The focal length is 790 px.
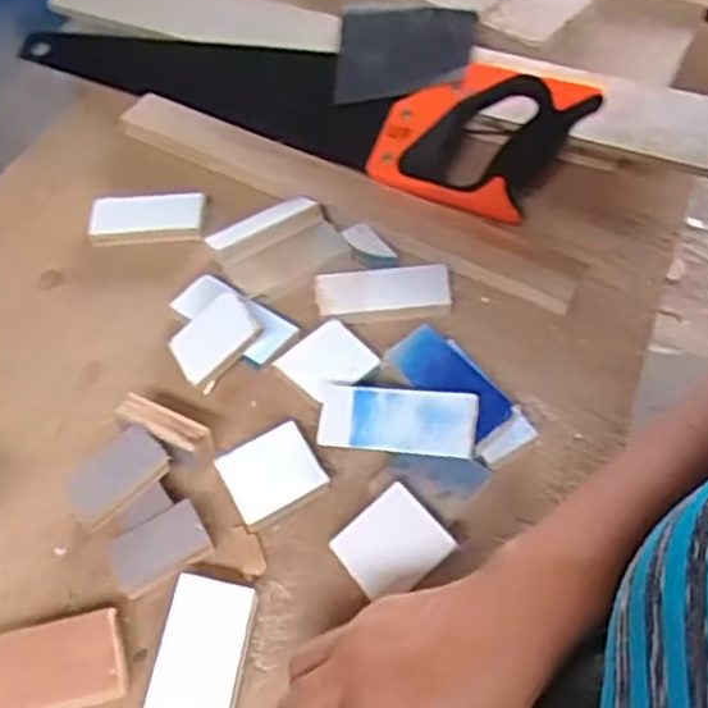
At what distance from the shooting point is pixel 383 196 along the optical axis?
0.607 meters

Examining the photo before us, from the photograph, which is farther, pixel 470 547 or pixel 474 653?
pixel 470 547

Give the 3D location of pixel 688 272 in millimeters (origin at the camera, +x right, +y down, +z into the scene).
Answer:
(677, -167, 1629)

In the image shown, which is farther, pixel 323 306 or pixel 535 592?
pixel 323 306

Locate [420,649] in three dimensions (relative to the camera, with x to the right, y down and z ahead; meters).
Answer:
(0.029, 0.132, 0.357)

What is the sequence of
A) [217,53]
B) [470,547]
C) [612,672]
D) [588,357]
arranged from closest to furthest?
1. [612,672]
2. [470,547]
3. [588,357]
4. [217,53]

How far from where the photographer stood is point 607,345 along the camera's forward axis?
0.550m

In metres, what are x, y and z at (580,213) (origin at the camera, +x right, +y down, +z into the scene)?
(0.176, -0.110, 0.621)

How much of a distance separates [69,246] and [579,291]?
38.0 centimetres

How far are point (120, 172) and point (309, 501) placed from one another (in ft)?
1.125

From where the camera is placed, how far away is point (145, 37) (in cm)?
71.5

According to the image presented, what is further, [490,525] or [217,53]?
[217,53]

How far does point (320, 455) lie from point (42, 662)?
19.3 centimetres

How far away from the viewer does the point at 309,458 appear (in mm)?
486

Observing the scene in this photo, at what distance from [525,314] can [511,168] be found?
0.143m

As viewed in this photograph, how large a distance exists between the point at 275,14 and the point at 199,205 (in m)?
0.200

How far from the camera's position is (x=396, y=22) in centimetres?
63.0

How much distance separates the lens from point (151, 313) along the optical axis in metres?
0.571

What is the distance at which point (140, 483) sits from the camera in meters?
0.458

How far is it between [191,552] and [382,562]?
0.110m

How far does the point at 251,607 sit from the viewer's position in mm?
433

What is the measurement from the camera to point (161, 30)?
705mm

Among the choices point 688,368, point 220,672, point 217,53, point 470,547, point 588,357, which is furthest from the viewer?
point 688,368
